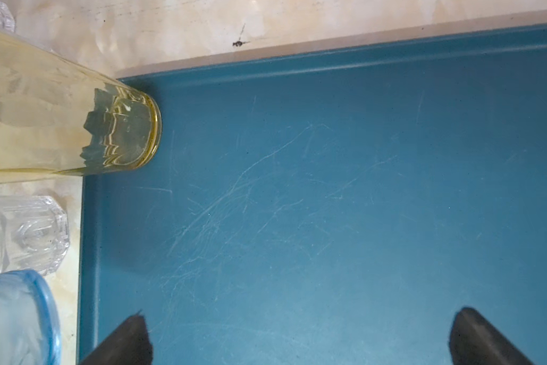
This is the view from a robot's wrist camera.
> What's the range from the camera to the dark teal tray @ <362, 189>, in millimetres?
approx. 223 mm
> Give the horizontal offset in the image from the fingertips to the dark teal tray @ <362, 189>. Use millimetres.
right: 36 mm
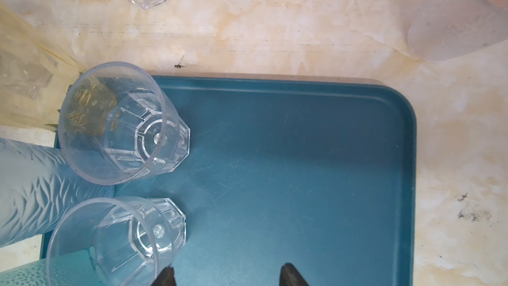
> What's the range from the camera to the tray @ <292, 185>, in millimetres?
approx. 224 mm
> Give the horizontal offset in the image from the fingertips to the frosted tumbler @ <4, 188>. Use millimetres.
left: 148 mm
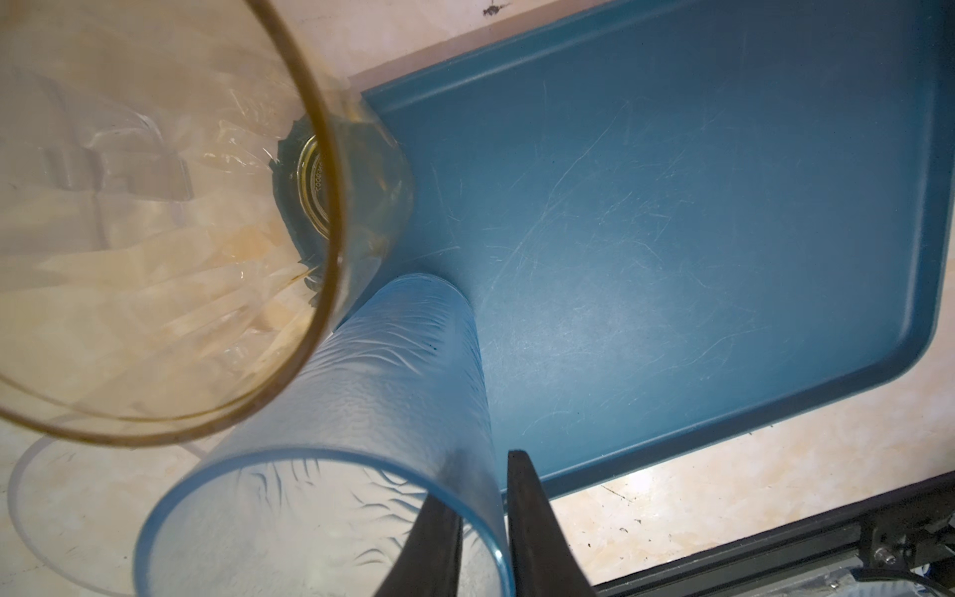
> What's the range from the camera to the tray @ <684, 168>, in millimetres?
approx. 190 mm
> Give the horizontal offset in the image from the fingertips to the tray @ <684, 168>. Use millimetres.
right: 116 mm
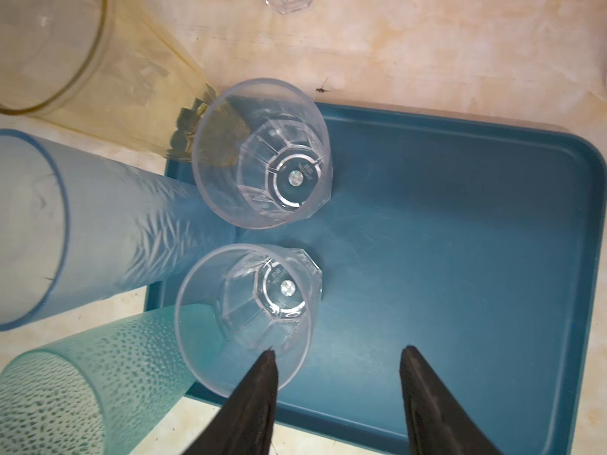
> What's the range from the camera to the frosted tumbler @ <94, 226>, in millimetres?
approx. 118 mm
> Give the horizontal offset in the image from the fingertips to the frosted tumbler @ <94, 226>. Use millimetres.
left: 114 mm
